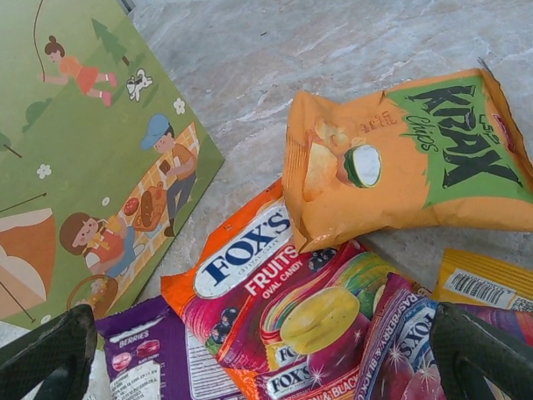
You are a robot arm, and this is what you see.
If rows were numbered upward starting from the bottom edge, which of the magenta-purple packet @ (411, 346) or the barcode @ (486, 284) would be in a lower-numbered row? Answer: the magenta-purple packet
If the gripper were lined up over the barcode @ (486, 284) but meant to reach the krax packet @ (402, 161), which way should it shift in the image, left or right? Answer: left
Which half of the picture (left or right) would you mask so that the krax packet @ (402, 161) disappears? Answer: right
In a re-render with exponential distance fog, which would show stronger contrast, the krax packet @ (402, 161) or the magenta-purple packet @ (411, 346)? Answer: the magenta-purple packet
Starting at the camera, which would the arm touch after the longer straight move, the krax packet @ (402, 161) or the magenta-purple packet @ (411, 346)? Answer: the krax packet
